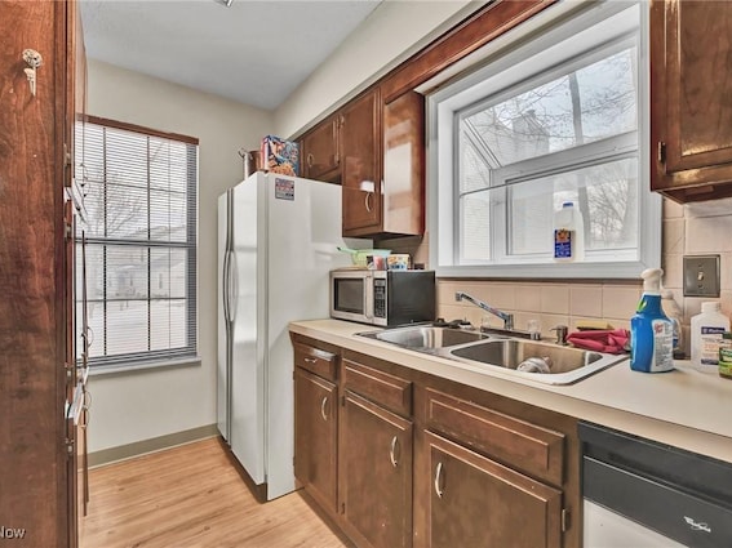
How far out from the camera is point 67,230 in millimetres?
1078

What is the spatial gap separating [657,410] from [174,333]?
9.42 feet

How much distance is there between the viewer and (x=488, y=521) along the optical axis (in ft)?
3.34

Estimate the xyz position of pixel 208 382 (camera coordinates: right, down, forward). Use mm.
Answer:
(-1226, 844, 2833)

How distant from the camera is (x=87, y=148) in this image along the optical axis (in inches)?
92.2

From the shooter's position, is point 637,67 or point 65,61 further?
point 637,67

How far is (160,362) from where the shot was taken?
8.60ft

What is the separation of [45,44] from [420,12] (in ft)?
4.80

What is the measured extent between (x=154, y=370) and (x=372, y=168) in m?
2.08

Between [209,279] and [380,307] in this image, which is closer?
[380,307]

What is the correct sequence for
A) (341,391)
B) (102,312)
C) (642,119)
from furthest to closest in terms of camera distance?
1. (102,312)
2. (341,391)
3. (642,119)

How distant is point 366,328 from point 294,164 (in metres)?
1.28

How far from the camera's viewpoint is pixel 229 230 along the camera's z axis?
242 centimetres

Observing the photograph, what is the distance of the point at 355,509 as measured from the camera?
61.2 inches

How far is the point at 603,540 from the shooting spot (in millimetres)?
780

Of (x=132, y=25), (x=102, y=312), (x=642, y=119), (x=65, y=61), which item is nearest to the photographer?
(x=65, y=61)

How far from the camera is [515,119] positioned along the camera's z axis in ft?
6.06

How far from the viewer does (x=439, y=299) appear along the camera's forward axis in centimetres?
202

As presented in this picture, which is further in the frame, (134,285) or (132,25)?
(134,285)

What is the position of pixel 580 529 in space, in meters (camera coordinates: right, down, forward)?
(0.49, 0.58, 0.82)

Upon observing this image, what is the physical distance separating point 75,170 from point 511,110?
1905 mm

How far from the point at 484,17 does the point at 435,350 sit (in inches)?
54.0

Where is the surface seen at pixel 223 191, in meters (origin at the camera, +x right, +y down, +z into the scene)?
(-1.14, -0.66, 2.92)
